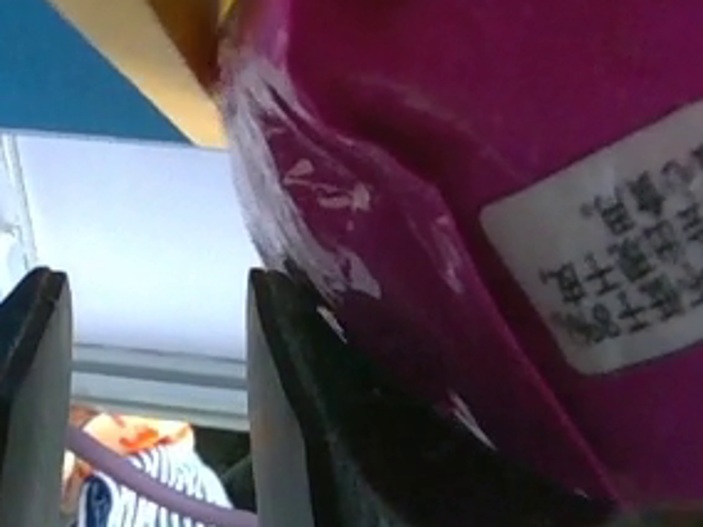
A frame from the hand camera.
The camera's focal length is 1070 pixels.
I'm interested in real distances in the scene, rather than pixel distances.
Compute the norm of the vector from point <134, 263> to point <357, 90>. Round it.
55 centimeters.

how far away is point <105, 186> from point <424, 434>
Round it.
50 centimeters.

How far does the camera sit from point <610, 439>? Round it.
10 centimeters.

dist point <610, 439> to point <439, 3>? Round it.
4 centimeters.

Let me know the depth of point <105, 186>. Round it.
57 centimeters.

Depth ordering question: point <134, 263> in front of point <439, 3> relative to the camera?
Nope.

